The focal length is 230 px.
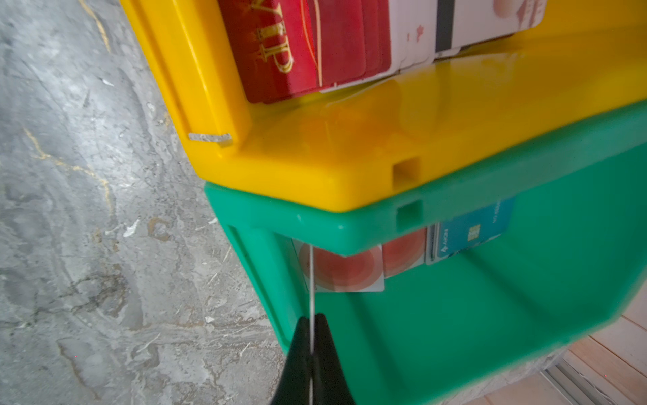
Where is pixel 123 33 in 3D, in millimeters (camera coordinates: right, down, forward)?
(-73, -61, 89)

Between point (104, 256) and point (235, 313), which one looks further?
point (235, 313)

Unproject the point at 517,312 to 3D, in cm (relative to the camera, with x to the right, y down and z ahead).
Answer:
(11.8, 6.0, 12.7)

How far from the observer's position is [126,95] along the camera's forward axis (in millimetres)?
98

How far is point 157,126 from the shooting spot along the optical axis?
105 mm

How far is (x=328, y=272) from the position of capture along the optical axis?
0.499ft

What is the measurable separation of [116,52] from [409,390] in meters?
0.194

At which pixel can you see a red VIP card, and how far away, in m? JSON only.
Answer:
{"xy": [276, 52], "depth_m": 0.093}

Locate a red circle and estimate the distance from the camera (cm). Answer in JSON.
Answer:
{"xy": [346, 270], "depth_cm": 14.9}

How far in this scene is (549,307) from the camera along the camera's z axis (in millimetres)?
125

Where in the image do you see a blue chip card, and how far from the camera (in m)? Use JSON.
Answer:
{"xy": [472, 231], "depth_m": 0.148}

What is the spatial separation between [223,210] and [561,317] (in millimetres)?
180

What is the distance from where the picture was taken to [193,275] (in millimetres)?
144

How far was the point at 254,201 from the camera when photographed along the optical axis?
6.8 centimetres

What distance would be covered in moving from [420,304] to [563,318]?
69mm

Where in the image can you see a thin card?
[311,301]

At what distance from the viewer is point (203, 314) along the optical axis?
6.26 inches

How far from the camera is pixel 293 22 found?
8.8cm

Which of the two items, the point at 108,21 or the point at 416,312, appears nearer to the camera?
the point at 108,21

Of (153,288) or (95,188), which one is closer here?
(95,188)

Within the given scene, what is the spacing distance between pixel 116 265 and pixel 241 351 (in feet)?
0.368
